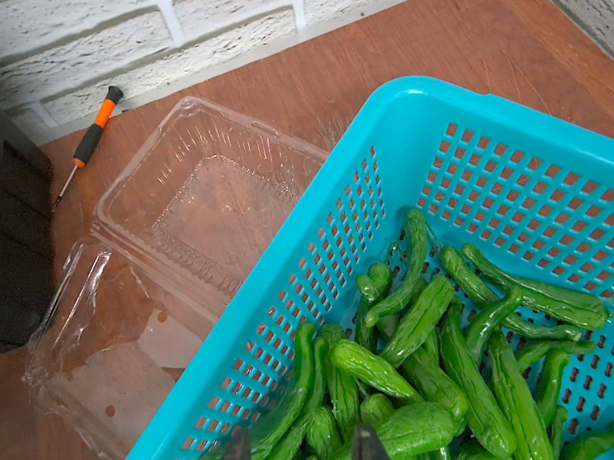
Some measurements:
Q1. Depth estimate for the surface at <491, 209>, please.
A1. 24.7 centimeters

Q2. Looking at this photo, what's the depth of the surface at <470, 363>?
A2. 21.7 centimeters

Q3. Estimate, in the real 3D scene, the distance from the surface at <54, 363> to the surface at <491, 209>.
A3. 35.1 centimeters

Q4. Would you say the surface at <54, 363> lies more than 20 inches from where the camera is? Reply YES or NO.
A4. NO

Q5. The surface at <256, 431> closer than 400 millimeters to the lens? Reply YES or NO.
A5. YES

